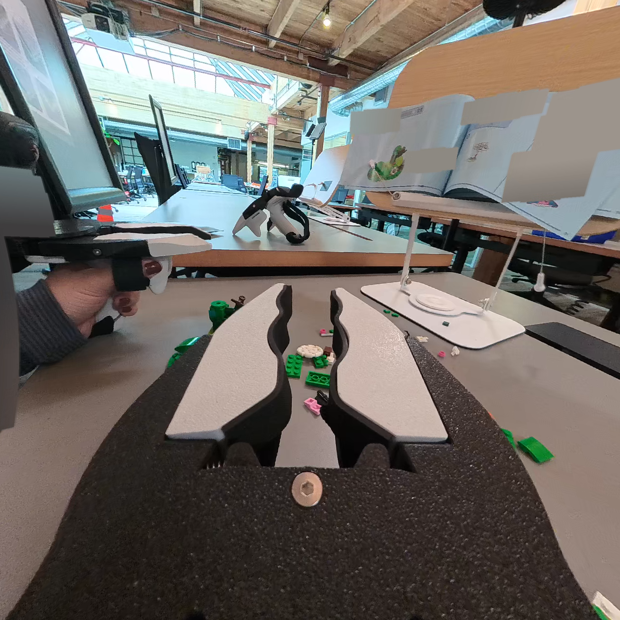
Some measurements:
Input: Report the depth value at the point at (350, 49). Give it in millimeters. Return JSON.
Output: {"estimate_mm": 4505}
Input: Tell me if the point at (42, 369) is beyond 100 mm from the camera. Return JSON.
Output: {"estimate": true}
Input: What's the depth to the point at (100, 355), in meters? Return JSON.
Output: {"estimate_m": 0.250}
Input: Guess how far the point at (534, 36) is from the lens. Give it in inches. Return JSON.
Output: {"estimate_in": 12.6}
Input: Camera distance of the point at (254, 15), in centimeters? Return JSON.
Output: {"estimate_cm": 434.6}
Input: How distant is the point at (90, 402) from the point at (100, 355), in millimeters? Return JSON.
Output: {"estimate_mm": 66}
